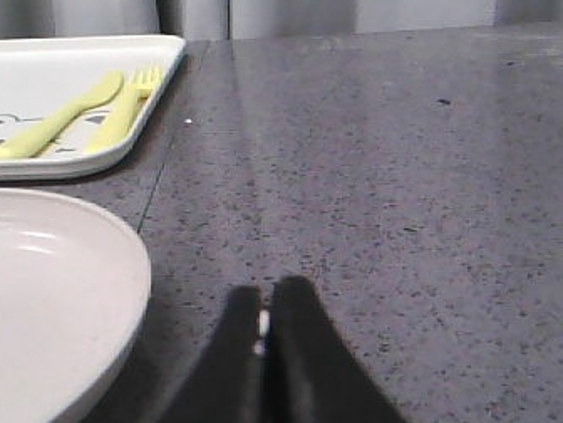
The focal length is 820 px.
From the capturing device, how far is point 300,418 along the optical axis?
8.2 centimetres

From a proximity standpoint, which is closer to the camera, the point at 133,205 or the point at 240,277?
the point at 240,277

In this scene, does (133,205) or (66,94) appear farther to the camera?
(66,94)

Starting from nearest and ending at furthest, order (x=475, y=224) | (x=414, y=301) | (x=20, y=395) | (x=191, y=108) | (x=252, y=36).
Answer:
(x=20, y=395) < (x=414, y=301) < (x=475, y=224) < (x=191, y=108) < (x=252, y=36)

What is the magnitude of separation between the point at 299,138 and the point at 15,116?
0.190 meters

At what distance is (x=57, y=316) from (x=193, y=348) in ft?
0.186

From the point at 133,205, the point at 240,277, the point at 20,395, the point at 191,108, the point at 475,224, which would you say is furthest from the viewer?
the point at 191,108

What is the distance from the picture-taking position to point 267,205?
0.404 metres

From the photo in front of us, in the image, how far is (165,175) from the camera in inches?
17.50

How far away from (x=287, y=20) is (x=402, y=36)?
0.336ft

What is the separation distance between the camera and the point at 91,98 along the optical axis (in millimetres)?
548

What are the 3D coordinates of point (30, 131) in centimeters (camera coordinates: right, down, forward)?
(-14.8, -4.7, 48.4)

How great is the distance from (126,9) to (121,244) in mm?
419

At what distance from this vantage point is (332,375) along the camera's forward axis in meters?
0.089

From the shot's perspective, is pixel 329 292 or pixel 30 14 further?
pixel 30 14

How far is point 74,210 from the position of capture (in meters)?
0.349

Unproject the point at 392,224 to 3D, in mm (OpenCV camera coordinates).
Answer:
(51, 5, 379)

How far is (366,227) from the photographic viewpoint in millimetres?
377

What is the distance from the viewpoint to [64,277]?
1.108 feet

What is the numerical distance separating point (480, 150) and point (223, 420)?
393 mm

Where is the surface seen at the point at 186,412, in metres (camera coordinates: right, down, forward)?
(-0.009, 0.019, 0.083)

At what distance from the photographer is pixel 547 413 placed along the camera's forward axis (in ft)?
0.861

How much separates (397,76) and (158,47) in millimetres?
202
